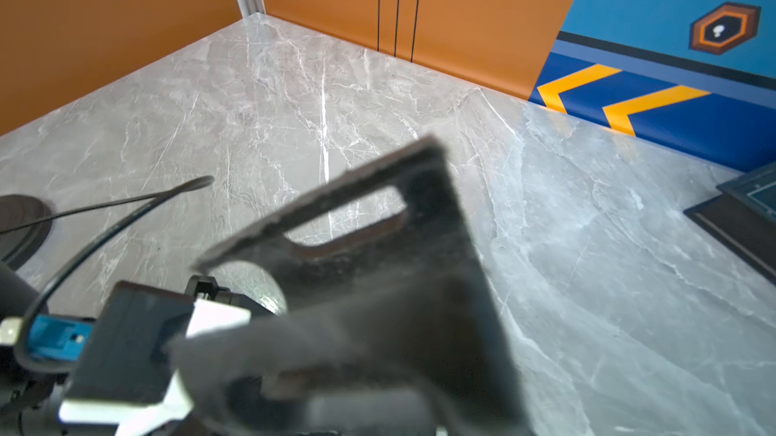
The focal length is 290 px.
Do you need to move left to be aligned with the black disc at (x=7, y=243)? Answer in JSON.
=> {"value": true}
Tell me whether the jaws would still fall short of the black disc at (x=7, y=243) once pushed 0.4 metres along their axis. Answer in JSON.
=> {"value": false}
